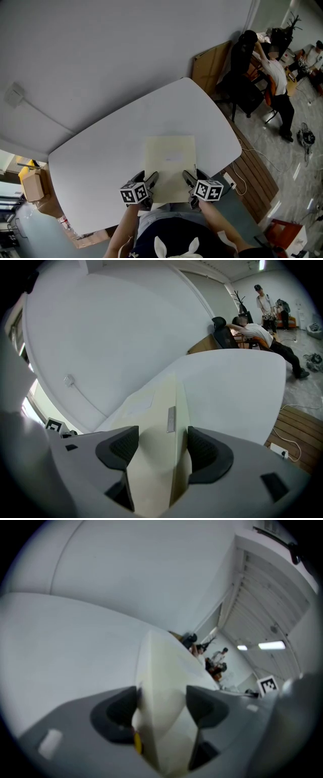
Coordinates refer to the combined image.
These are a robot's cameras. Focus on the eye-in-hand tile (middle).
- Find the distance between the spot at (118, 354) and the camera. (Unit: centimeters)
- Maybe 53.3 cm.
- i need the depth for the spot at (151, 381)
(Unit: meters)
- Approximately 0.532 m.
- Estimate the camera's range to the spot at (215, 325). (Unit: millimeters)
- About 718 mm.
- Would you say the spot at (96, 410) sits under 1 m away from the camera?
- yes
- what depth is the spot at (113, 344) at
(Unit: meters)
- Close to 0.495 m.
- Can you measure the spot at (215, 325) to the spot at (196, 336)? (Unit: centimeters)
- Roughly 38.3 cm in a straight line.
